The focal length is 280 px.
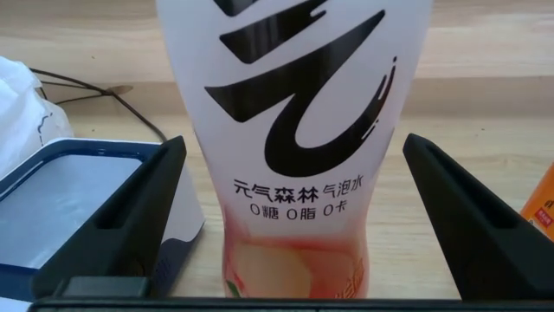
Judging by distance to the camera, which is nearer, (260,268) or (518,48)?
(260,268)

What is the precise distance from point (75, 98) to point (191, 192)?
398 mm

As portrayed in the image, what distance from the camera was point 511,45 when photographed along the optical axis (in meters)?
0.392

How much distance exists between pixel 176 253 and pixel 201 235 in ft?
0.125

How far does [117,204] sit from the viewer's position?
0.084 m

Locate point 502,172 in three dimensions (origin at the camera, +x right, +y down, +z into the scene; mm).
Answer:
(194, 14, 240)

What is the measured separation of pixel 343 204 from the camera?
7.5 centimetres

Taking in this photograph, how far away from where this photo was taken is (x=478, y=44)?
15.57 inches

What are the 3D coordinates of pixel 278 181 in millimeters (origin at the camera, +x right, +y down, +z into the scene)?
(1, 6, 69)

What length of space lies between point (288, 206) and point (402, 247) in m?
0.148

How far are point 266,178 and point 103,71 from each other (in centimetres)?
56.0

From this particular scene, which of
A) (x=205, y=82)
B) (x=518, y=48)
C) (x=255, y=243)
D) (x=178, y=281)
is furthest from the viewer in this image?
(x=518, y=48)

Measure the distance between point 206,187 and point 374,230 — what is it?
143 mm

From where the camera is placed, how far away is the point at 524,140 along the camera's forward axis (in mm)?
273

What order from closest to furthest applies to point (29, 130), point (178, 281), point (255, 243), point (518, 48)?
point (255, 243) < point (178, 281) < point (29, 130) < point (518, 48)

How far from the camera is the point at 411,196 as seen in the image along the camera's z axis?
0.737ft

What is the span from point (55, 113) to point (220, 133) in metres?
0.287

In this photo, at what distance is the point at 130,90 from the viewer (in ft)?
1.559

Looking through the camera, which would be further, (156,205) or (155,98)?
(155,98)

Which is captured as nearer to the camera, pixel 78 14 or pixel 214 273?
pixel 214 273

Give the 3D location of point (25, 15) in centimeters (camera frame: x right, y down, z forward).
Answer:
(-41.0, -23.2, 46.1)

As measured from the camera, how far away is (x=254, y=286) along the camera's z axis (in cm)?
10.0

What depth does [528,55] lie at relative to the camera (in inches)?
15.59
